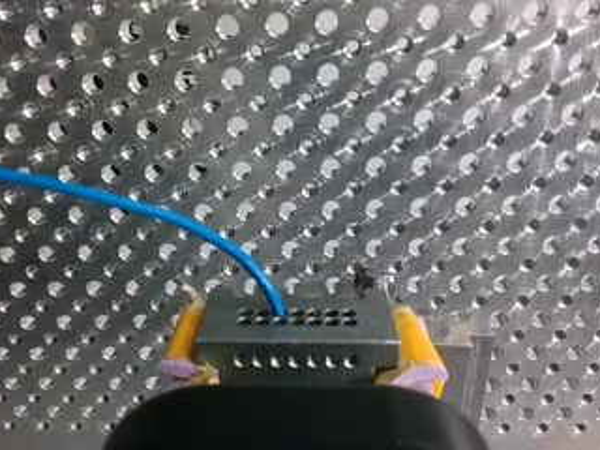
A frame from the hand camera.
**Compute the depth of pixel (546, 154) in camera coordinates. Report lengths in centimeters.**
24.5 centimetres

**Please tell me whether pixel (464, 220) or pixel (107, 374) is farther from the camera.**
pixel (107, 374)

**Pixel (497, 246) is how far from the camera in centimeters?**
26.3 centimetres

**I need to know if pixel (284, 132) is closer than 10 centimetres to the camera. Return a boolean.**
false

